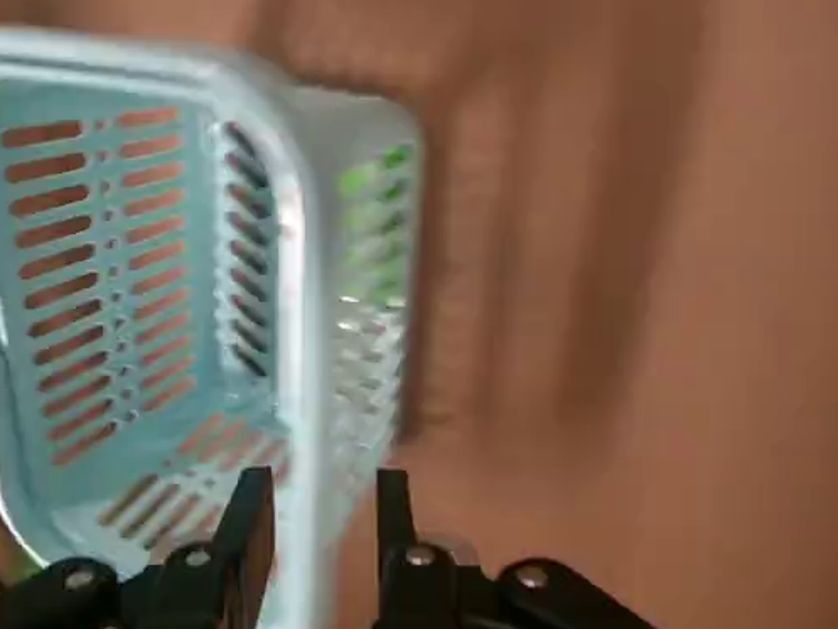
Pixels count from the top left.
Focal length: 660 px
Q: What direction, left or right, puts the gripper in line with the basket near <174, 230>?
A: left
Q: Does the hand have to go higher or lower in its camera image to point at the basket near <174, 230>?
A: up
Q: how much further forward from the fingertips to the basket near <174, 230>
Use centimeters.
A: 31.1 cm
